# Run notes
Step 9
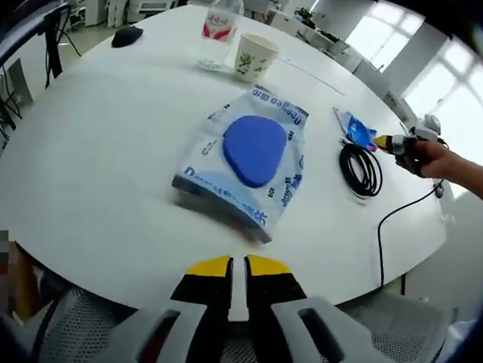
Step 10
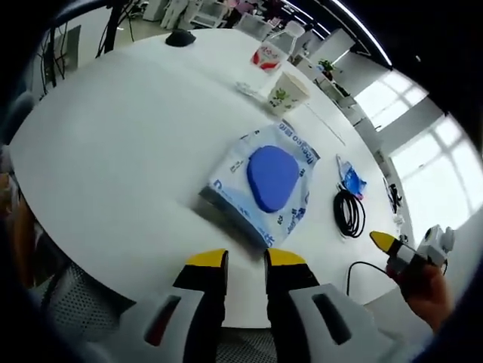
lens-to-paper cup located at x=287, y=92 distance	10 in
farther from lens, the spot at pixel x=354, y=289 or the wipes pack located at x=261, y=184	the spot at pixel x=354, y=289
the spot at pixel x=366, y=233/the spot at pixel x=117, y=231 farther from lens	the spot at pixel x=366, y=233
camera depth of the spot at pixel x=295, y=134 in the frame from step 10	10 in
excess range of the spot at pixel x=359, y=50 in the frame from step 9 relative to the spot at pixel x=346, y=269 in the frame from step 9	90 in
